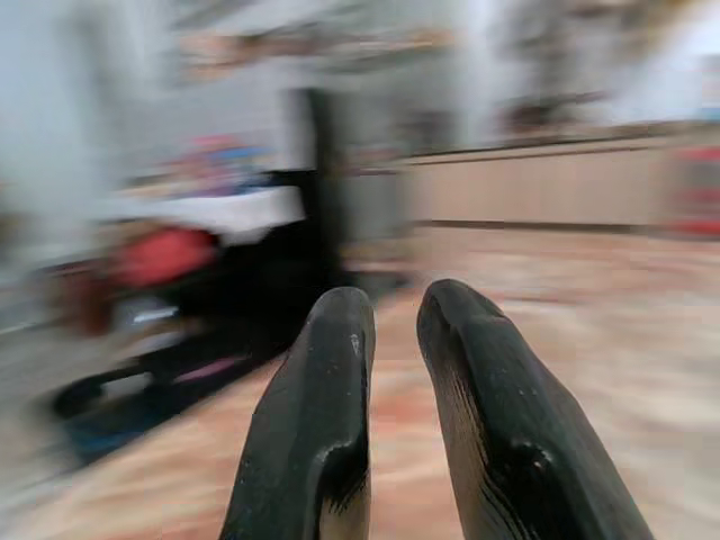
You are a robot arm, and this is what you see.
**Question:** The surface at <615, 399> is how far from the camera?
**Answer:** Around 37.4 centimetres.

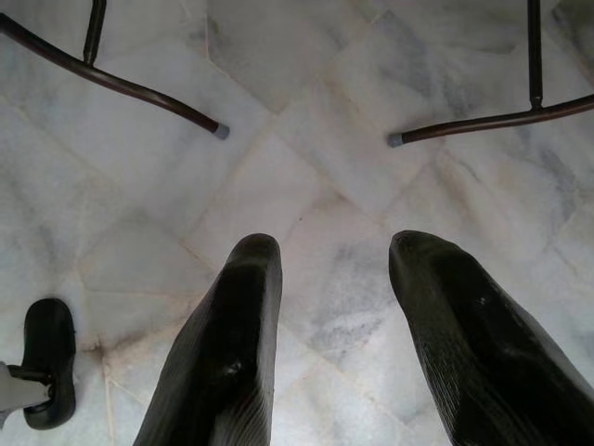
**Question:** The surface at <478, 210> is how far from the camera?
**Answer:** Around 73.7 centimetres.

